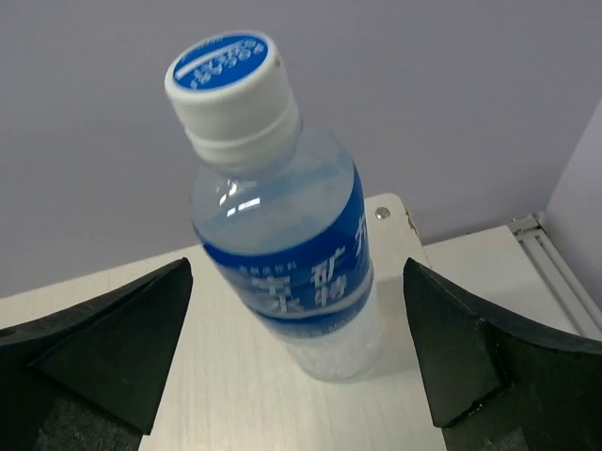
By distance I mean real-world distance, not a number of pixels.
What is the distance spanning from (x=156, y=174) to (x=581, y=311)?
25.61 inches

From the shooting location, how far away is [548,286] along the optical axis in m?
0.602

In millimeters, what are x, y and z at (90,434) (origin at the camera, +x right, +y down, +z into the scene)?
(-50, 49, 84)

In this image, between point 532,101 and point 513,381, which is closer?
point 513,381

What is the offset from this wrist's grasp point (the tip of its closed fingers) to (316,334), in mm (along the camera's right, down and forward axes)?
(8, 27, 0)

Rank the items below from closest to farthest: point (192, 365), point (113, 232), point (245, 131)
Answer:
1. point (245, 131)
2. point (192, 365)
3. point (113, 232)

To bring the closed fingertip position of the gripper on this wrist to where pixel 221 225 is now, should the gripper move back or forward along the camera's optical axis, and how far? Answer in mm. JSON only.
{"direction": "back", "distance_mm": 42}

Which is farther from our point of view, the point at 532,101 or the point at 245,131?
the point at 532,101

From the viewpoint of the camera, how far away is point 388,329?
25.0cm

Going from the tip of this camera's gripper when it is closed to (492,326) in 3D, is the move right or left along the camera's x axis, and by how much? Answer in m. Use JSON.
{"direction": "right", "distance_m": 0.045}

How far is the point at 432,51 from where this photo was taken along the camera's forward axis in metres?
0.384

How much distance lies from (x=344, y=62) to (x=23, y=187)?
0.390 meters

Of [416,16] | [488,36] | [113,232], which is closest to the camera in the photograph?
[416,16]

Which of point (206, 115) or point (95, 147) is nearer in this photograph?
point (206, 115)

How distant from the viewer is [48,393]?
0.069 metres

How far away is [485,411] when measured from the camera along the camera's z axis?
0.078 m

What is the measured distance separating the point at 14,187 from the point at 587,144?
2.463 ft

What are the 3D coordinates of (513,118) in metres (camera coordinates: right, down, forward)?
(0.267, -0.137, 0.480)

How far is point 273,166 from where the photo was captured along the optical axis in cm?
10.2

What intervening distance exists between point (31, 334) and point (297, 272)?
64 millimetres

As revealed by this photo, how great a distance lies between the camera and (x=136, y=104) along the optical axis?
0.371 meters

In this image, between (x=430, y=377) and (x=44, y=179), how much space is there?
1.537 ft

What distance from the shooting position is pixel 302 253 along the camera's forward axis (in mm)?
105

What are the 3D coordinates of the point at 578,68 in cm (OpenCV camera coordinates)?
(32.1, -18.5, 43.5)

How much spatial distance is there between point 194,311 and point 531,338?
0.259 m

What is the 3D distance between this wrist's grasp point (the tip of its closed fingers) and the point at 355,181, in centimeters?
5.1

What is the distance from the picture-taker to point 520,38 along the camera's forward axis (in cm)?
39.1
